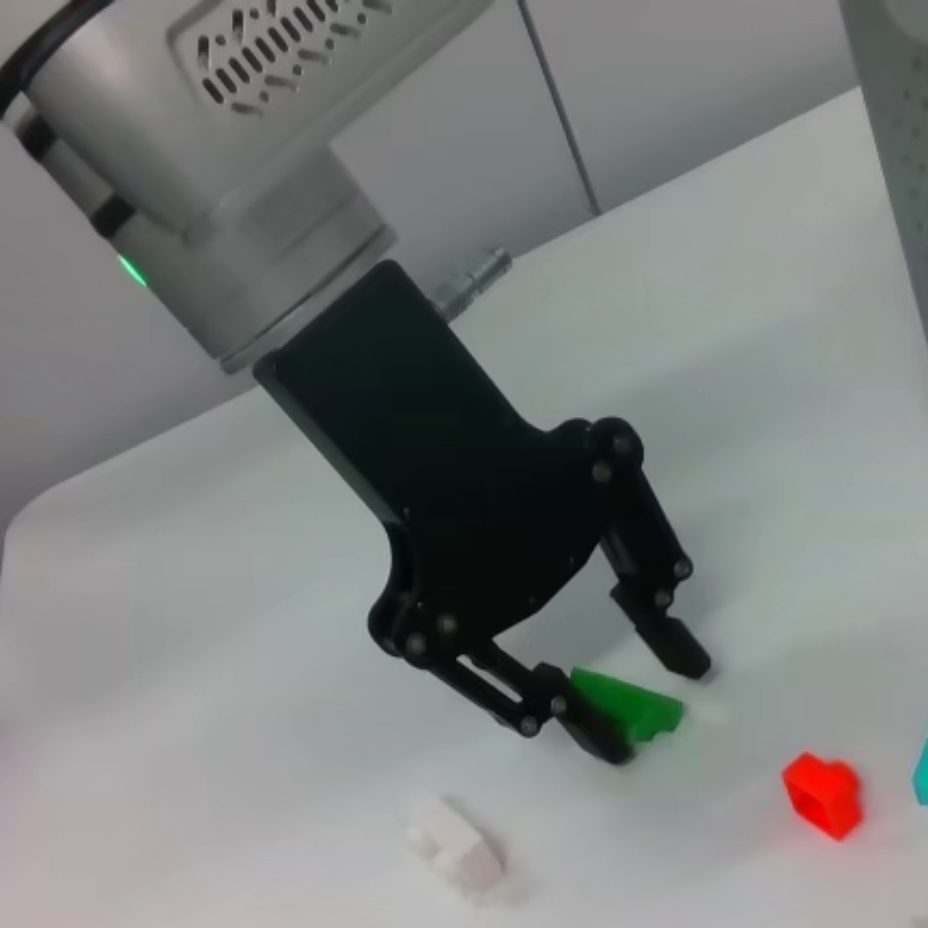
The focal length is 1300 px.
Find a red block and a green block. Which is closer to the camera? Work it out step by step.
Red block: pixel (823, 786), depth ≈ 32.3 cm
Green block: pixel (642, 711), depth ≈ 37.4 cm
Comparison: 32.3 < 37.4
Closer to the camera: red block
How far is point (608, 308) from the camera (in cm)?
59.4
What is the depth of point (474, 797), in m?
0.386
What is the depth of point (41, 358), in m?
0.650
